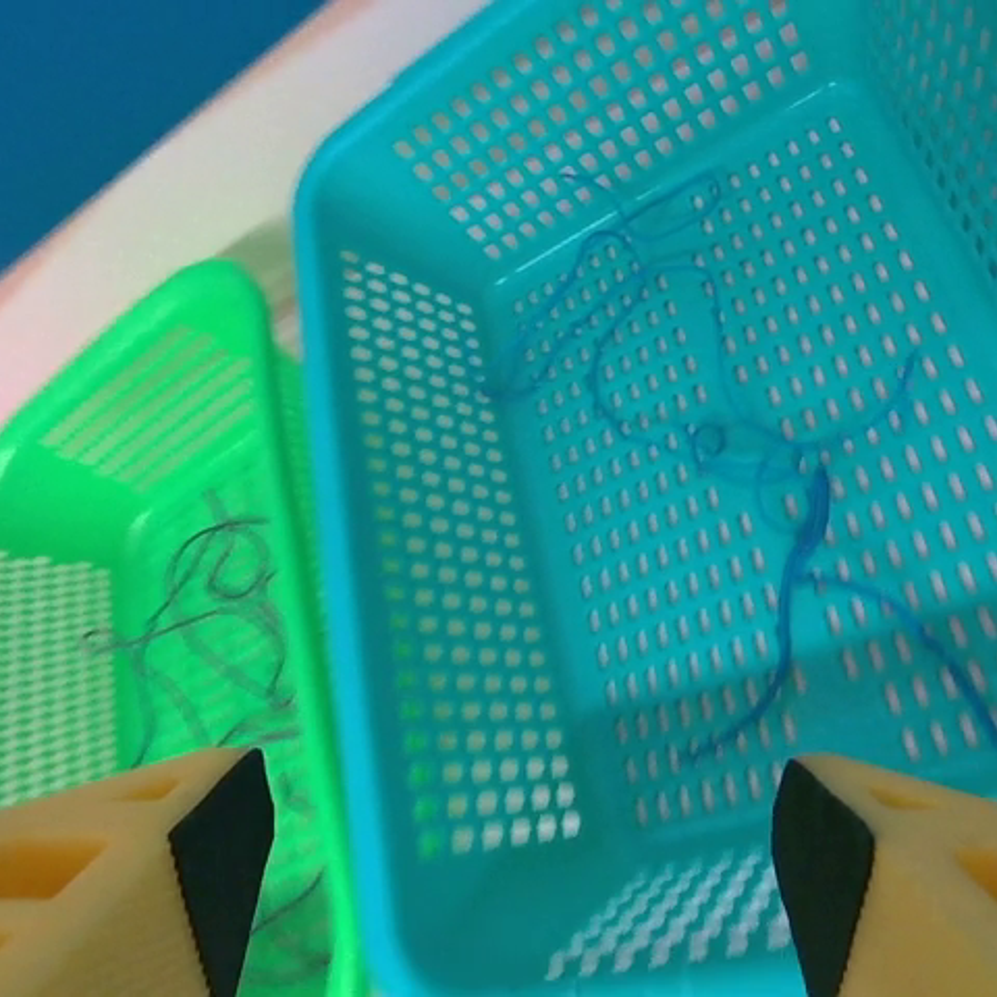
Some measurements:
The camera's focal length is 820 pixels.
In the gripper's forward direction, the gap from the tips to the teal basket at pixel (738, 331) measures 26.5 cm.
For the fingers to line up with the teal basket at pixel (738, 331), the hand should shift 9.0 cm to the right.
